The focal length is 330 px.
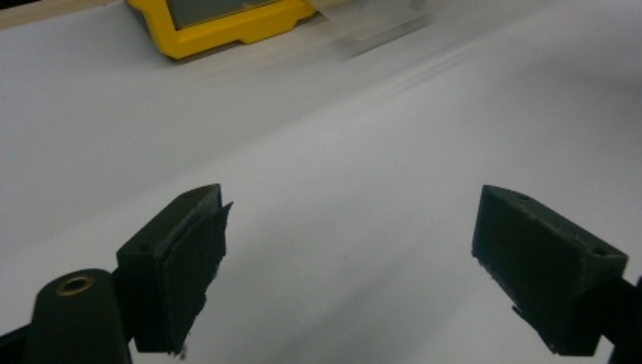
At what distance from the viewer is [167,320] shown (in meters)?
0.068

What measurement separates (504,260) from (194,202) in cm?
8.3

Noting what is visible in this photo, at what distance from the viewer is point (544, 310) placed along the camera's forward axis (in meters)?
0.076

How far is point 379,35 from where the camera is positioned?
0.341m

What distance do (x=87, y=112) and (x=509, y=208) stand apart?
29.8 centimetres

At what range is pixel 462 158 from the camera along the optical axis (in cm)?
25.0

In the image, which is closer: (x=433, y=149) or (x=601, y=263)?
(x=601, y=263)

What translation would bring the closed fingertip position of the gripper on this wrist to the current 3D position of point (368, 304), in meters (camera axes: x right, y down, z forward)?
(0.017, 0.061, 0.072)

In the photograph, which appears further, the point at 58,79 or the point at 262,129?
the point at 58,79

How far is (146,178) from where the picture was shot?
8.91 inches

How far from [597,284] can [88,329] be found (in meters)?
0.096

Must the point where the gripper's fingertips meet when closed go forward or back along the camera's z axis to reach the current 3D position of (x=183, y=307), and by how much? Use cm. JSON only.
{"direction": "back", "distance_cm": 4.0}

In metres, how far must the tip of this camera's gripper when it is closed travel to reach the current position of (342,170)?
0.126

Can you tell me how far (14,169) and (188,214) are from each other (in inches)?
9.17

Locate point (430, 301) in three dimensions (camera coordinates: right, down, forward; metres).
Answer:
(0.063, 0.068, 0.188)

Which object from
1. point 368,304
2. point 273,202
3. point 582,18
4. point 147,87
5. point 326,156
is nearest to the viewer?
point 368,304

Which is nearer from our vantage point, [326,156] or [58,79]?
[326,156]

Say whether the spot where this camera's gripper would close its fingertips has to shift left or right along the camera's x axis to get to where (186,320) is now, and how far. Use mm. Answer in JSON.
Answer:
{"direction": "left", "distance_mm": 40}

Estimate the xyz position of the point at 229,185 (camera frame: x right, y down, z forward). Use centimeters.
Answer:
(-6.3, 0.2, 22.6)

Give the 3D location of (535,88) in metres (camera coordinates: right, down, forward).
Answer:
(0.199, -0.087, 0.303)

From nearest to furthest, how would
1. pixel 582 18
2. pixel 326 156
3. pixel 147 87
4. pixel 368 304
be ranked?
pixel 368 304
pixel 326 156
pixel 147 87
pixel 582 18

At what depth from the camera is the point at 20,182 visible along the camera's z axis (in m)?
0.219

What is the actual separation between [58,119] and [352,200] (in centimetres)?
23.6

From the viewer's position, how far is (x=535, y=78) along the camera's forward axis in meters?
0.313

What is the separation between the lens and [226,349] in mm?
169

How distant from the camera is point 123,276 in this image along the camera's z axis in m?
0.067
